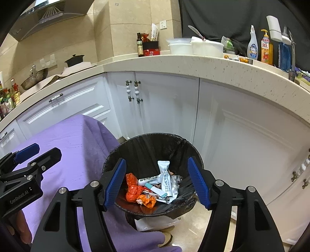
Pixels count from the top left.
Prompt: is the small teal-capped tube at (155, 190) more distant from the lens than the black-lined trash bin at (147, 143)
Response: no

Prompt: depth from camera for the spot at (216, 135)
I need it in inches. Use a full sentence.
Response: The distance from the camera to the spot at (216, 135) is 14 inches.

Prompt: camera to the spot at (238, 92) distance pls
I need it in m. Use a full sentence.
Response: The range from the camera to the spot at (238, 92) is 0.23 meters.

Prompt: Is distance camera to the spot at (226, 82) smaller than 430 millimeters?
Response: yes

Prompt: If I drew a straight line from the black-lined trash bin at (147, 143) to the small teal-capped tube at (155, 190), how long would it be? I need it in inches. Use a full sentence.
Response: A string stretched from the black-lined trash bin at (147, 143) to the small teal-capped tube at (155, 190) would measure 6 inches.

